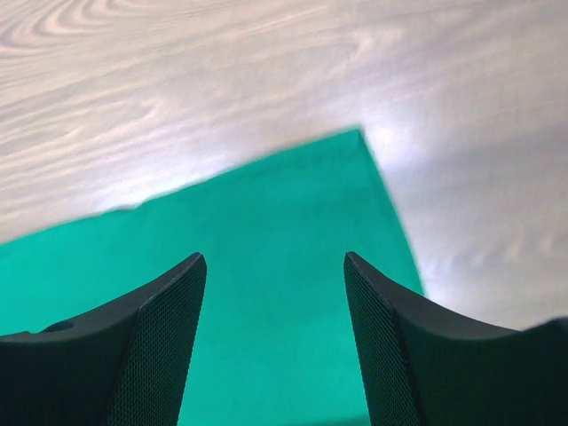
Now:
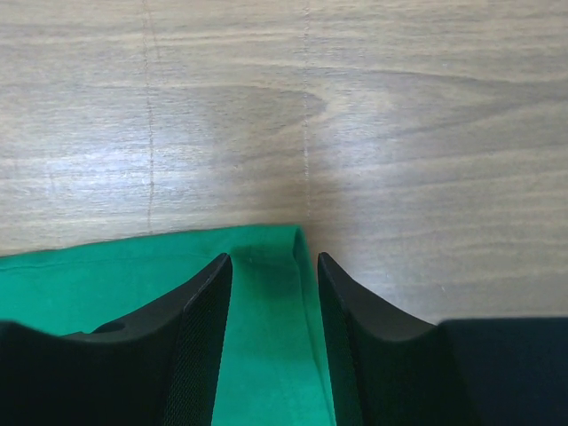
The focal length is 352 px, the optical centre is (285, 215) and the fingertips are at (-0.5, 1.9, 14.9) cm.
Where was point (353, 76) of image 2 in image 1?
[373, 25]
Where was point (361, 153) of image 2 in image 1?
[389, 73]
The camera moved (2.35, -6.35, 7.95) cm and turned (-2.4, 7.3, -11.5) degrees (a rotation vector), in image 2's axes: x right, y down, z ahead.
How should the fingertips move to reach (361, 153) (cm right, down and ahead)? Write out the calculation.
Same point in image 1: (389, 73)
Lens distortion: small
With the camera's turn undone = (389, 73) rotated by (2.4, -7.3, 11.5) degrees = (370, 80)
Shift in y = 80 − 153 = -73 px
Pixels from centre = 80 − 215 = -135 px
Depth = (focal length × move down − pixels from centre × move ahead) ÷ shift = (352 × (-6.35) − (-135) × 7.95) ÷ (-73) = (-2235.2 − (-1073.25)) ÷ (-73) = -1161.95 ÷ (-73) = 15.9 cm
Right of the camera = (x − centre x) × depth ÷ focal length = (361 − 285) × 15.9 ÷ 352 = 3.4 cm
Down from the camera = (y − centre y) × depth ÷ focal length = (153 − 215) × 15.9 ÷ 352 = -2.8 cm
Offset = (right, down, depth) − fingertips = (3.4, -2.8, 15.9) − (-0.5, 1.9, 14.9) = (3.9, -4.7, 1.0) cm
Between the fingers? no
